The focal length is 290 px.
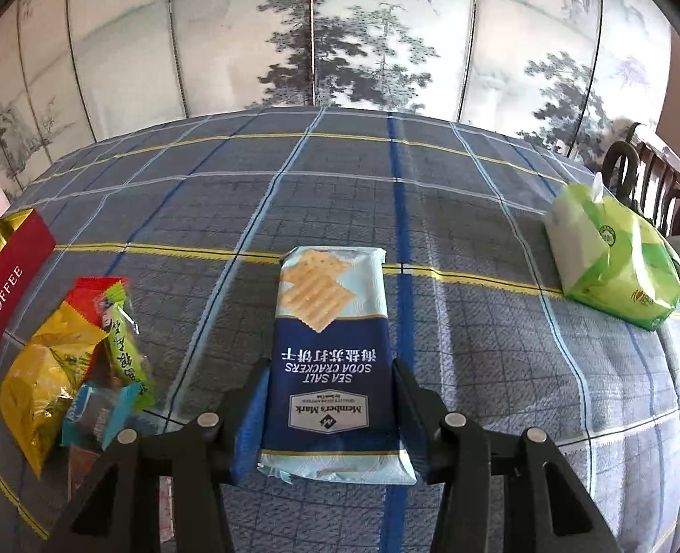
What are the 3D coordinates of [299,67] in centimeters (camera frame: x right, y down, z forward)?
(-11.8, -64.4, 69.8)

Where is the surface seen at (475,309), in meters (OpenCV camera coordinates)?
(0.078, 0.018, 0.150)

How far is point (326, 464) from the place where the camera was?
0.086 metres

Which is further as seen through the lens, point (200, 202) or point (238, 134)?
point (238, 134)

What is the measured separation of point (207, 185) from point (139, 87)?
3.318ft

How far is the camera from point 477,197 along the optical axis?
23.5cm

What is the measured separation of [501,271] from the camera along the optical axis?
17.2 cm

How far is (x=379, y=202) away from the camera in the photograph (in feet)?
0.716

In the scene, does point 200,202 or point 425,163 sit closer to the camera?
point 200,202

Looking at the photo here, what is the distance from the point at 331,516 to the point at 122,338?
130 millimetres

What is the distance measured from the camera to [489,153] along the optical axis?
1.062 feet

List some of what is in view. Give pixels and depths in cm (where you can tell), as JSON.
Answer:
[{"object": "green tissue pack", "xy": [615, 265]}, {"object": "blue plaid cloth", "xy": [475, 339], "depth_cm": 13.7}, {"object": "blue soda cracker pack", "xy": [331, 339], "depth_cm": 11.8}]

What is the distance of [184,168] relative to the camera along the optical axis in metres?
0.269

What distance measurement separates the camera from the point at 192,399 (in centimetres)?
11.2

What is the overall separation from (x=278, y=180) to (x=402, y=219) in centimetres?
11.6

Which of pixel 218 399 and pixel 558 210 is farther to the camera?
pixel 558 210

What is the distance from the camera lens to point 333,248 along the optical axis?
0.509 ft

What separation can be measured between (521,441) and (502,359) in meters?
0.073
